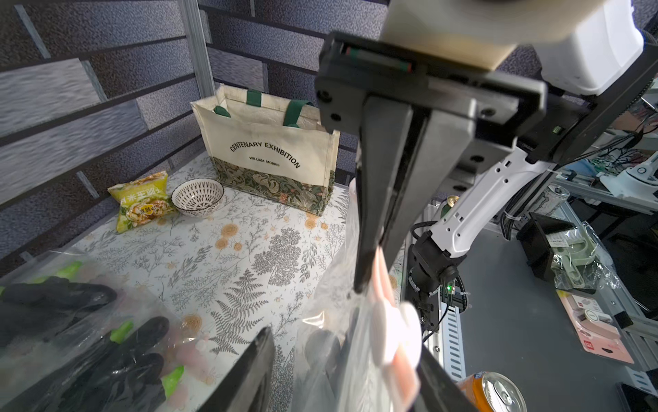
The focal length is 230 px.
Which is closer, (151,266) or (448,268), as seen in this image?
(448,268)

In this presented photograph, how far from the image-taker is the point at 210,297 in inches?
18.03

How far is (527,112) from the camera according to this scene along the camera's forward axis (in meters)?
0.103

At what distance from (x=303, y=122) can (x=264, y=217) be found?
0.258m

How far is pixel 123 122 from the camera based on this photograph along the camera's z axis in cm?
56.8

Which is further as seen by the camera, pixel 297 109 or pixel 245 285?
pixel 297 109

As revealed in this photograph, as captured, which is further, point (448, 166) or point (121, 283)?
point (121, 283)

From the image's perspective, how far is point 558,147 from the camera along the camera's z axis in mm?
296

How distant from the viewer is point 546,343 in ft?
1.587

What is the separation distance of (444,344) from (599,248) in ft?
1.517

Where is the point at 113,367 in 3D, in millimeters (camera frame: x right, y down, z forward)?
(-318, 220, 335)

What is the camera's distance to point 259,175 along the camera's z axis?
0.634m

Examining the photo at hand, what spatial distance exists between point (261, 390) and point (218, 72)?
0.862 meters

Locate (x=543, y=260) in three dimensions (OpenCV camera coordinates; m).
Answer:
(0.531, 0.133, 0.583)

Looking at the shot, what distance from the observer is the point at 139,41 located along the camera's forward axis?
0.556 metres

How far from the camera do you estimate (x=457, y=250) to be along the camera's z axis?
16.28 inches

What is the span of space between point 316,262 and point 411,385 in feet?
1.619

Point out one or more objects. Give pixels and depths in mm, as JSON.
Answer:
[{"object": "tote bag", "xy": [270, 153], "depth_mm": 572}]
